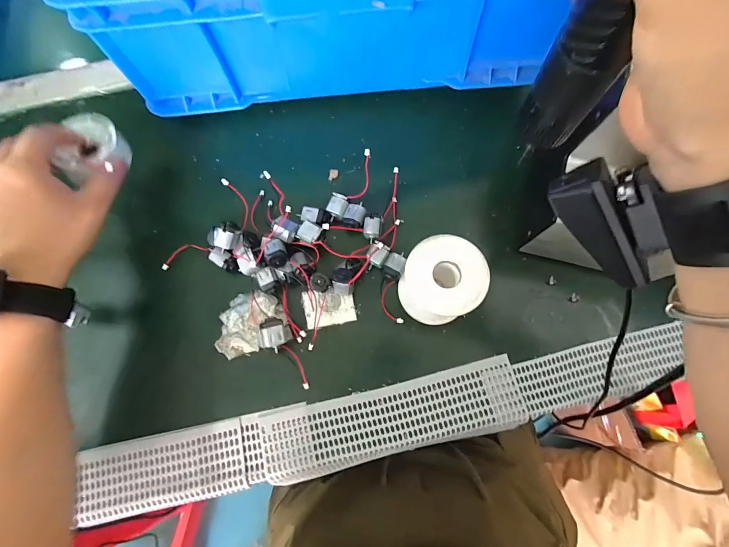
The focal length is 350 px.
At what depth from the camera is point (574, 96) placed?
7.04 inches

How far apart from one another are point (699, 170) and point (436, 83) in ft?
0.857

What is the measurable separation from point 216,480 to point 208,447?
26 mm

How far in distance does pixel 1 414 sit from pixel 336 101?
36.8cm

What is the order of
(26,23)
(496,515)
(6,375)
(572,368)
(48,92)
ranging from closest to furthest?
(6,375)
(572,368)
(496,515)
(48,92)
(26,23)

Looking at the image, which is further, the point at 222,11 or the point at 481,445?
the point at 481,445

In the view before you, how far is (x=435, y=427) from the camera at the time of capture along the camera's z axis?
0.298m

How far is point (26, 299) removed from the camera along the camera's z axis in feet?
0.756

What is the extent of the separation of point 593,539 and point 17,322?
965 millimetres

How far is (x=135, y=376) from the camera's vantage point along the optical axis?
35.6cm

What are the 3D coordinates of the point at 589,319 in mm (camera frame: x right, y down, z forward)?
(207, 43, 321)

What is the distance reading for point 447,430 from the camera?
0.296 m

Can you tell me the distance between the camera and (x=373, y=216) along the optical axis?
0.325 m

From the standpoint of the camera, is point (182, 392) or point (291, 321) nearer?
point (291, 321)

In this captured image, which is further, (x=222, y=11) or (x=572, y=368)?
(x=572, y=368)

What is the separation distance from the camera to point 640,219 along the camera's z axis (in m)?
0.165

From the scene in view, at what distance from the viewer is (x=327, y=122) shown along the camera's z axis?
0.372 meters

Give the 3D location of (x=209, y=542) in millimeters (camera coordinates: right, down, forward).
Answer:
(-399, 693, 897)

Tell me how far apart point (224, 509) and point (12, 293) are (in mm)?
935

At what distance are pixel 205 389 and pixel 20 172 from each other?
12.85 inches

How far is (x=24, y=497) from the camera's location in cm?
21.3

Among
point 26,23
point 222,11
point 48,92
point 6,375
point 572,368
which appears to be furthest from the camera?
point 26,23

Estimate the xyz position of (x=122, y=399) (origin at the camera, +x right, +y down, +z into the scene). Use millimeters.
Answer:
(-238, 124, 342)
